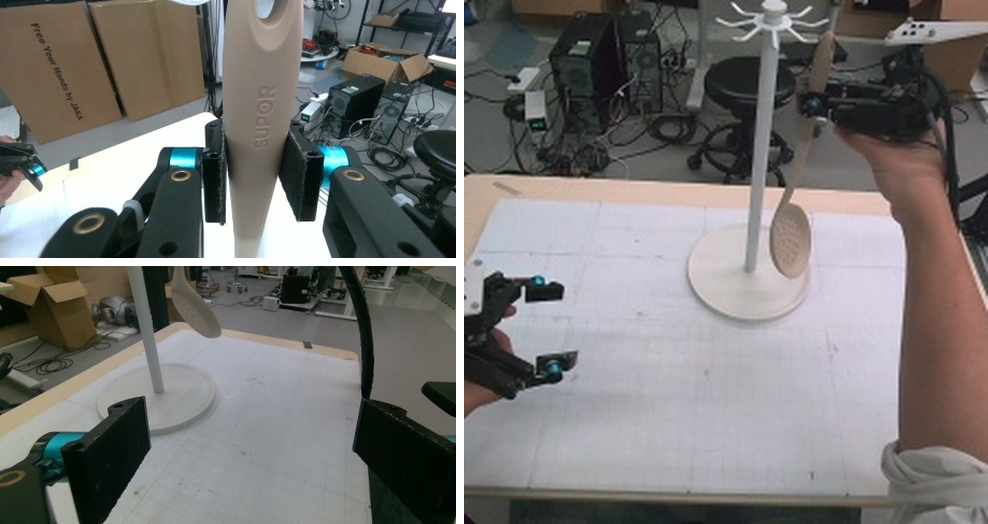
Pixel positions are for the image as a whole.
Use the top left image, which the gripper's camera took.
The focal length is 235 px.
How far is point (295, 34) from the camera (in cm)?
6.8
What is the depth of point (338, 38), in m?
3.174
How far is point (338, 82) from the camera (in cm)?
246.1
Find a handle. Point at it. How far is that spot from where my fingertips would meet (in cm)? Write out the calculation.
Where the fingertips would meet: at (246, 142), depth ~ 11.2 cm
Handle: at (258, 135), depth ~ 8.3 cm
Ahead = object depth - fingertip depth = 8.3 - 11.2 = -2.9 cm
Right of the fingertips ~ 0.2 cm
Down from the fingertips ~ -0.4 cm
Distance = sqrt(ahead**2 + right**2 + down**2) = sqrt((-2.9)**2 + 0.2**2 + (-0.4)**2) = 2.9 cm
